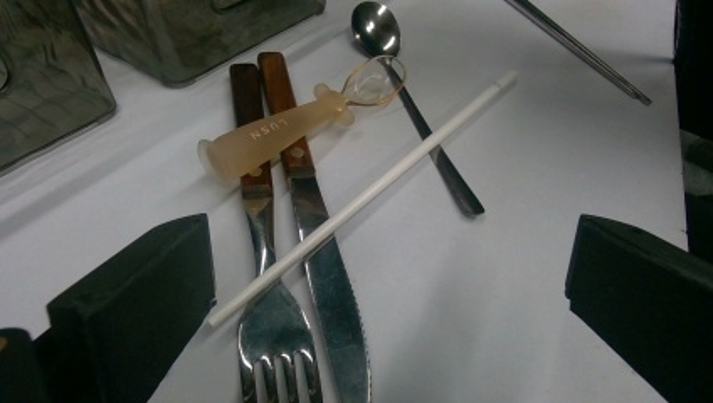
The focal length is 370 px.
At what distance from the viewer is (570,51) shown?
0.981 ft

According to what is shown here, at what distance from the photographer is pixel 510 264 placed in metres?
0.157

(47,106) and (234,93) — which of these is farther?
(234,93)

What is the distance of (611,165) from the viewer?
210mm

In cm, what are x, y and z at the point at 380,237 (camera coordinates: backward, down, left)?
(-15.7, 1.5, -1.0)

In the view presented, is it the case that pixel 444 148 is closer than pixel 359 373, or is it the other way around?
pixel 359 373

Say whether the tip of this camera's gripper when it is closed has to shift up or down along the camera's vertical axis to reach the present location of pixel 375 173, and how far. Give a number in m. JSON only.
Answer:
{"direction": "up", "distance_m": 0.021}

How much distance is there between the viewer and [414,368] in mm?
124

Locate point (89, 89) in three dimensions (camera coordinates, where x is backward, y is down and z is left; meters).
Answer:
(-0.168, -0.052, 0.124)

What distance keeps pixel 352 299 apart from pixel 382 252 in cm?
2.6

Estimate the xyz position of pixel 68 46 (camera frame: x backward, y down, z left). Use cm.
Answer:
(-15.3, -6.6, 12.2)

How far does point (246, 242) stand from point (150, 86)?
0.393ft

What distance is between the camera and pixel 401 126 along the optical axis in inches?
8.14

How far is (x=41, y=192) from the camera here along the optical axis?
150 mm

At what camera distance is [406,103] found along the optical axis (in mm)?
220

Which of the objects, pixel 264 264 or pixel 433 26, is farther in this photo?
pixel 433 26

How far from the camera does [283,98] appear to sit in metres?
0.194

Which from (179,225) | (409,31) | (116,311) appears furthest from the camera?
(409,31)

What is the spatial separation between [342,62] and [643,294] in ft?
0.704

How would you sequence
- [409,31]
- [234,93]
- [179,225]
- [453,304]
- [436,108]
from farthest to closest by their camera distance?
[409,31] > [436,108] > [234,93] > [453,304] > [179,225]

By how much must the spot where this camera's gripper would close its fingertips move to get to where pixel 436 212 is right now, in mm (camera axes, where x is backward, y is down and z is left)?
(-56, -2, -27)

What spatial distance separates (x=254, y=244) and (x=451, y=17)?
0.270 meters

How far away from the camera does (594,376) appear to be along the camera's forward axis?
130 millimetres

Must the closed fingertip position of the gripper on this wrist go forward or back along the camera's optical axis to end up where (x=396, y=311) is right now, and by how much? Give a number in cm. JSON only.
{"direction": "forward", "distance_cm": 2.3}

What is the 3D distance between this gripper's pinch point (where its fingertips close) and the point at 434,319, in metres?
0.048

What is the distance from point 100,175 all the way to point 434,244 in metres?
0.149

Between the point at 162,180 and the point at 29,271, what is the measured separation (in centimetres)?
5.6
